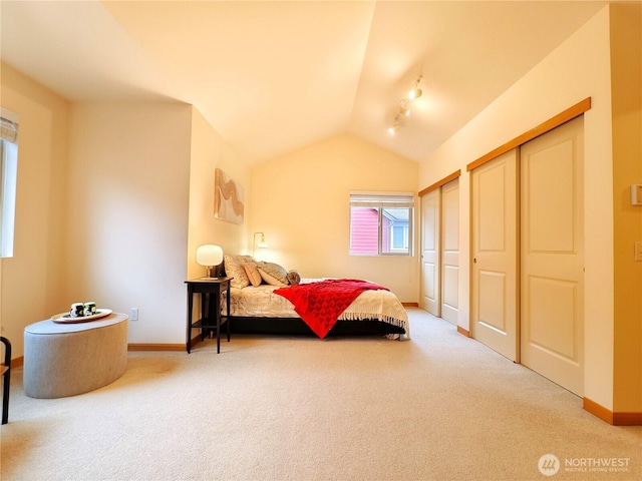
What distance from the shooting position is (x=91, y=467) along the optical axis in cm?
128

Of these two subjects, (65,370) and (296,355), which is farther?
(296,355)

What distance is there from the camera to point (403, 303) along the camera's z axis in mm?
5230

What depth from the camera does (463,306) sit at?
11.6 ft

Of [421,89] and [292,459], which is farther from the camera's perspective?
[421,89]

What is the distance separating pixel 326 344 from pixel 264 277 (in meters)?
1.25

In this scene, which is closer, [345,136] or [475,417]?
[475,417]

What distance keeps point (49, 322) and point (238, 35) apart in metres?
2.62

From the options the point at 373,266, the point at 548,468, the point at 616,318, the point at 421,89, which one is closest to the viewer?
the point at 548,468

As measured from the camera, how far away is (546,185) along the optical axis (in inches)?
92.0

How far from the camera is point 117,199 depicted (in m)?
2.83

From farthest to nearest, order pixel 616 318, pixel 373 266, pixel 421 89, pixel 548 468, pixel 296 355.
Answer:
pixel 373 266 > pixel 421 89 > pixel 296 355 > pixel 616 318 > pixel 548 468

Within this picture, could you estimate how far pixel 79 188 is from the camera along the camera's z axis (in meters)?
2.82

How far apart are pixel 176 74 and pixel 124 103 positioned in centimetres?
82

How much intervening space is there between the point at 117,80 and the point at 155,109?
403 millimetres

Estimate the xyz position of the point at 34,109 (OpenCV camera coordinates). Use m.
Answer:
(-2.50, -1.14, 2.46)

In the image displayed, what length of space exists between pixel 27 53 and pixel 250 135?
226 centimetres

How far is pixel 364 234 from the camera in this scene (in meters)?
5.36

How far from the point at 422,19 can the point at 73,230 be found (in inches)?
149

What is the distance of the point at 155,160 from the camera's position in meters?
2.84

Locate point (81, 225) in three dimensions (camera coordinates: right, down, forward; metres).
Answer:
(-2.38, -0.14, 2.82)

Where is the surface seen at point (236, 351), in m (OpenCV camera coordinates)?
(-0.85, 1.11, 2.83)

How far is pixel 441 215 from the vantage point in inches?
173
